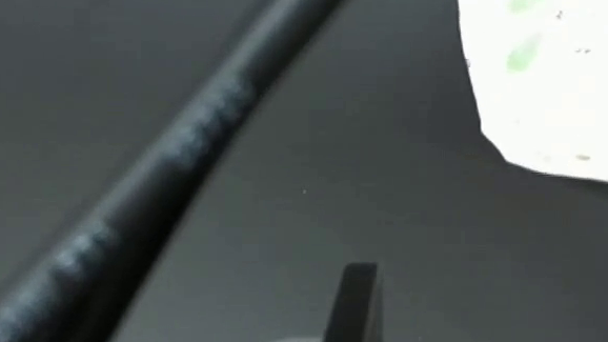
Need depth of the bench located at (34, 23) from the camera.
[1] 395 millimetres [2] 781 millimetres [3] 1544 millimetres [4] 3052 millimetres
1
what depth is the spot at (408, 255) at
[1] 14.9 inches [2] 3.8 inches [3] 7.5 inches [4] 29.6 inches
1
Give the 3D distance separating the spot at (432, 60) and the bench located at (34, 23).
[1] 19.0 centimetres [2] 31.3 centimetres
1
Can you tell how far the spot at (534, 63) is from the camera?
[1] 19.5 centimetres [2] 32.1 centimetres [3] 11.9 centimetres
2
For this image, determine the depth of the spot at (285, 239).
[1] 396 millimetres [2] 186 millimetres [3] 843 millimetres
1
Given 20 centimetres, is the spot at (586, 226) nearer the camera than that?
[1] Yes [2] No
2
